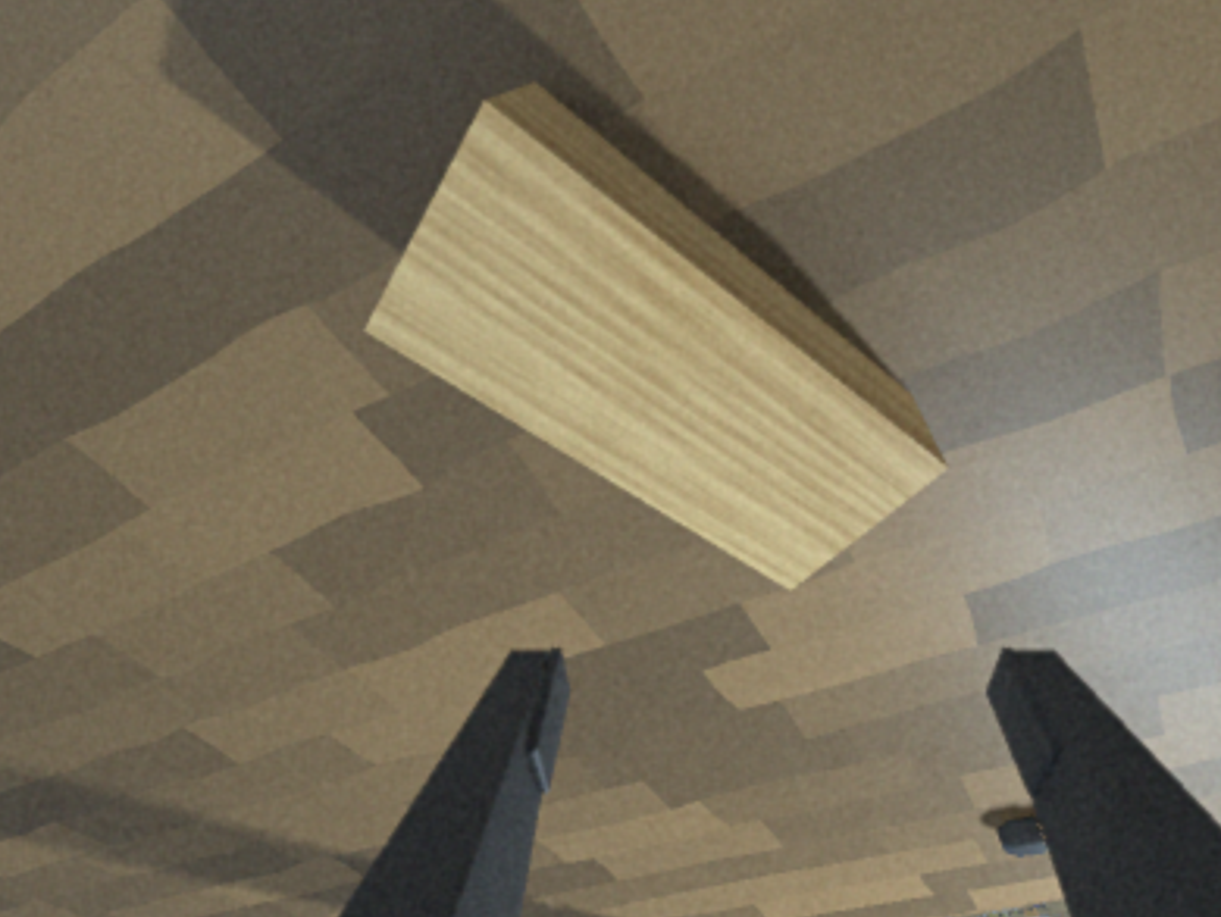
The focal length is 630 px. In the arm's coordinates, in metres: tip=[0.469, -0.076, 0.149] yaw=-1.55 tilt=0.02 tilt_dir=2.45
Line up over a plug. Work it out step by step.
Plug: pixel (1022, 837)
Where the gripper would land: (762, 478)
Error right in the picture: about 0.128 m
Error up in the picture: about -0.224 m
Picture right, in the arm's axes = (cos(yaw), sin(yaw)) = (cos(-1.55), sin(-1.55)) = (0.021, -1.000)
Picture up, in the arm's axes = (-sin(yaw), cos(yaw)) = (1.000, 0.021)
Move = error right * picture right + error up * picture up = 0.128 * (0.021, -1.000) + (-0.224) * (1.000, 0.021) = (-0.221, -0.133) m
Goal = tip + move = (0.469, -0.076) + (-0.221, -0.133) = (0.248, -0.209) m
Length of the move = sqrt((-0.221)^2 + (-0.133)^2) = 0.258 m
Lined up before the move (within 0.02 m)? 0.258 >= 0.02, so no
